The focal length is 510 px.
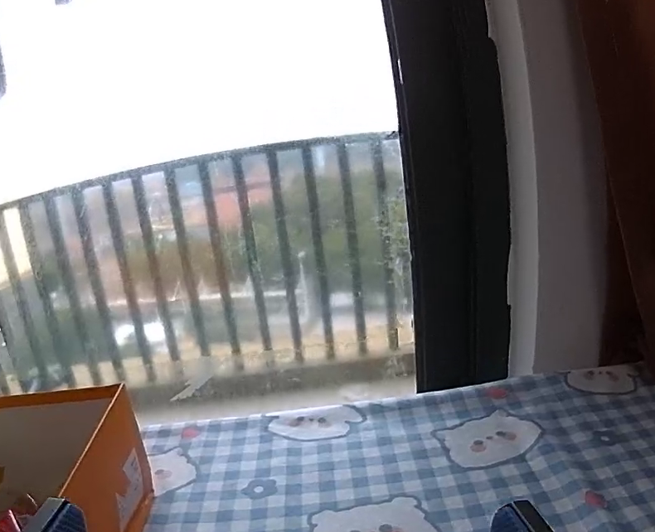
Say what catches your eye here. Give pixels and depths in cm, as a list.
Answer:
- tabletop [372, 457]: 43.4 cm

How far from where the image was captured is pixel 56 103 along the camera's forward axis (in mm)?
622

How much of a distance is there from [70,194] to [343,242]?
15.45 inches

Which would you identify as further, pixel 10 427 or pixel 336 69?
pixel 336 69

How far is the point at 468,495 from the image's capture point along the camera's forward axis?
366mm

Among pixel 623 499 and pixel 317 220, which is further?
pixel 317 220

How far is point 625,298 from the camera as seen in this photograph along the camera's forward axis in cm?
54.5

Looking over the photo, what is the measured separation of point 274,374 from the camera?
0.75 meters

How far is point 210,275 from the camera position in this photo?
706mm

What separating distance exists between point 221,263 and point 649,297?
539 millimetres

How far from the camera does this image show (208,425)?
1.682 feet

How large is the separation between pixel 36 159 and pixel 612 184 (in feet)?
2.35

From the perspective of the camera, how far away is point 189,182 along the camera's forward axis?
2.201ft

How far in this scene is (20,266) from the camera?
67.2 cm

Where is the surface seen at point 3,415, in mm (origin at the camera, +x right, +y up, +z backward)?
(-290, -123, -376)

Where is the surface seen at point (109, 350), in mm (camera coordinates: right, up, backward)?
(-331, -121, -720)

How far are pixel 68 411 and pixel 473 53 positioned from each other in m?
0.58

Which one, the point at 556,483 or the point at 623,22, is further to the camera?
the point at 623,22
